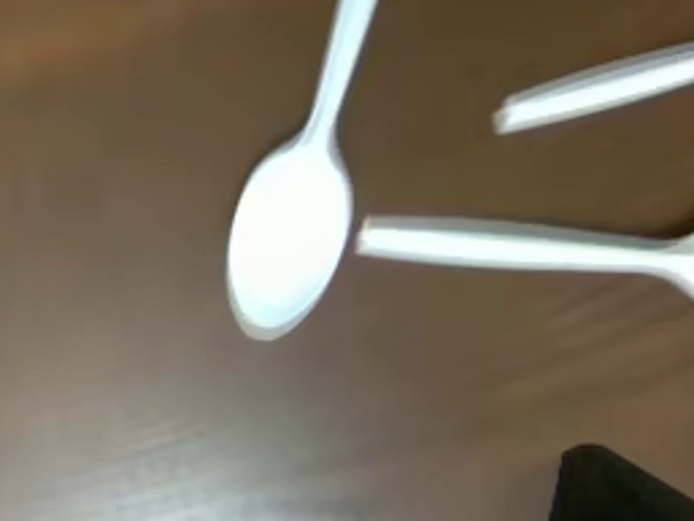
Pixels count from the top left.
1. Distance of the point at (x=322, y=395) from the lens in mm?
The depth is 309 mm.
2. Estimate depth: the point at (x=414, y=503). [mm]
Estimated at 315 mm.
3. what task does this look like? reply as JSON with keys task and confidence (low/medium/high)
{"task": "picking up or sorting plastic utensils", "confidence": "low"}
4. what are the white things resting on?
a brown surface
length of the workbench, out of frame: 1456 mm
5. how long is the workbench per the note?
The workbench is 1456 mm long.
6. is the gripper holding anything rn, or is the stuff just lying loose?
Everything in view is lying loose, with nothing visibly held.
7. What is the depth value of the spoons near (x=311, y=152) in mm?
298 mm from the camera.
